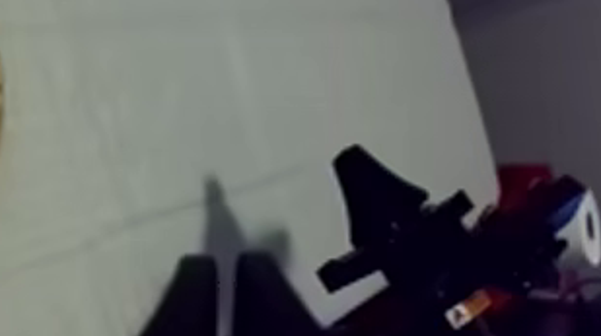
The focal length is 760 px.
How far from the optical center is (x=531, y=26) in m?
1.540

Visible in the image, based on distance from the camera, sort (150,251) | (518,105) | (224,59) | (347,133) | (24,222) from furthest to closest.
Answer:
(518,105) → (347,133) → (224,59) → (150,251) → (24,222)

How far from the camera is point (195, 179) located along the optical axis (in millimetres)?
687

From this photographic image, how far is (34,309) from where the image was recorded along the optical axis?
0.524 meters

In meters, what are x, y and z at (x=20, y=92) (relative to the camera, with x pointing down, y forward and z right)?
(-0.060, 0.569, -0.222)

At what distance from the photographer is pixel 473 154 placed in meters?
1.159

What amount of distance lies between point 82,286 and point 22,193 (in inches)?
3.39

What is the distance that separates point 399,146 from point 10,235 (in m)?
0.580

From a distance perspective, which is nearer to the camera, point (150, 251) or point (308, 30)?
point (150, 251)

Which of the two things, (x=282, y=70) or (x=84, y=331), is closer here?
(x=84, y=331)

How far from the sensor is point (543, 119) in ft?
5.181

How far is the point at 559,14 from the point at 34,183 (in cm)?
126.0

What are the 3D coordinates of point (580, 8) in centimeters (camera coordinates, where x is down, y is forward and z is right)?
(-32.7, 147.9, 59.3)

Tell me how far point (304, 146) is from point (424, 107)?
1.017 ft

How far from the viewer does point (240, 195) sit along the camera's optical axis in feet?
2.387

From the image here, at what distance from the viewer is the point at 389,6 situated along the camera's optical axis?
42.89 inches

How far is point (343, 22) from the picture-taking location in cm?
97.8

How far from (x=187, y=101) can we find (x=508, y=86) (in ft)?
3.472

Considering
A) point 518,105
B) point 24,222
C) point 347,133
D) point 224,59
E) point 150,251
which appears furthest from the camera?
point 518,105

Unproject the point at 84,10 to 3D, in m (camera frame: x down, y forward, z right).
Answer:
(-0.142, 0.646, -0.192)

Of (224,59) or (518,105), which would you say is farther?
(518,105)

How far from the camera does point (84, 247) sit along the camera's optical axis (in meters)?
0.573

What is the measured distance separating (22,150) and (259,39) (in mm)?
345
